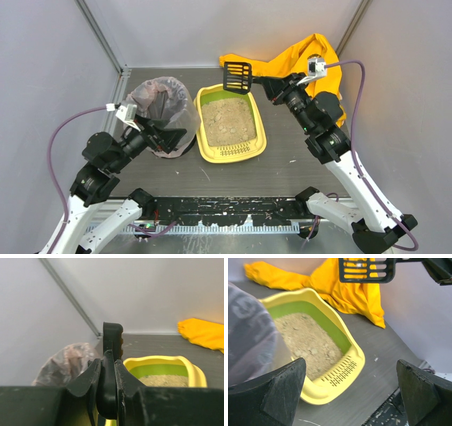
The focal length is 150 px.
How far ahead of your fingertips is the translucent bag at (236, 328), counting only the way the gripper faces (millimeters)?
Approx. 105 millimeters.
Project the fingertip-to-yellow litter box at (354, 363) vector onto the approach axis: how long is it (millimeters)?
It's 189 millimeters.
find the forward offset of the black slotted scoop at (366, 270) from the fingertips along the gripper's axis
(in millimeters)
The black slotted scoop at (366, 270) is 228 millimeters ahead.
